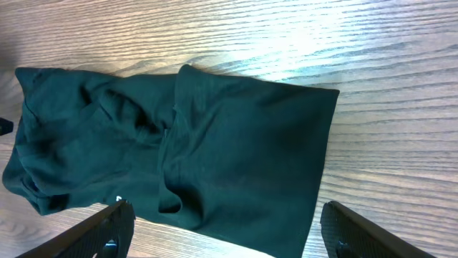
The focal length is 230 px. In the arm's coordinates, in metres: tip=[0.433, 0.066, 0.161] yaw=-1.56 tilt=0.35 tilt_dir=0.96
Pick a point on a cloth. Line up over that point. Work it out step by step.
Cloth: pixel (193, 142)
Where the gripper would land: (269, 132)
Offset right in the image ≈ -0.078 m
Offset up in the image ≈ -0.017 m
Image right, in the arm's axes = (cos(yaw), sin(yaw)) = (cos(-1.56), sin(-1.56)) = (0.011, -1.000)
Image up, in the arm's axes = (-sin(yaw), cos(yaw)) = (1.000, 0.011)
Move = offset right × image right + offset up × image up = -0.078 × (0.011, -1.000) + (-0.017) × (1.000, 0.011) = (-0.018, 0.078) m
Target = tip + move = (0.433, 0.066) + (-0.018, 0.078) = (0.415, 0.144) m
Length of the move = √((-0.018)² + 0.078²) = 0.080 m
Lined up before moving (within 0.02 m)? 0.080 ≥ 0.02, so no
